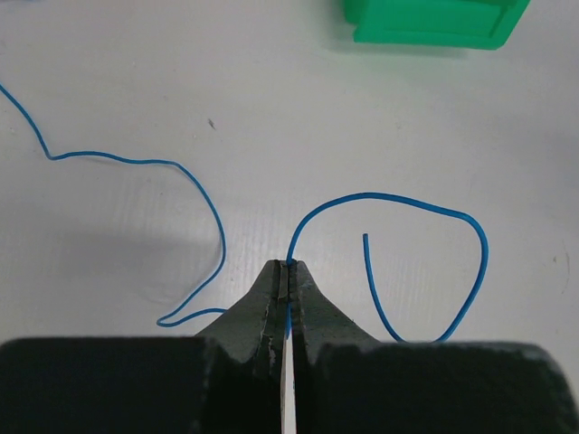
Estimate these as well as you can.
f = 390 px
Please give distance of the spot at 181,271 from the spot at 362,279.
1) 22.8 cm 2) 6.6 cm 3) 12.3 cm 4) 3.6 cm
3
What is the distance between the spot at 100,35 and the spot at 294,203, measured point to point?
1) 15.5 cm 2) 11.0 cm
1
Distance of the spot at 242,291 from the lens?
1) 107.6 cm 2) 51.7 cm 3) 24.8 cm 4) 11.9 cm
3
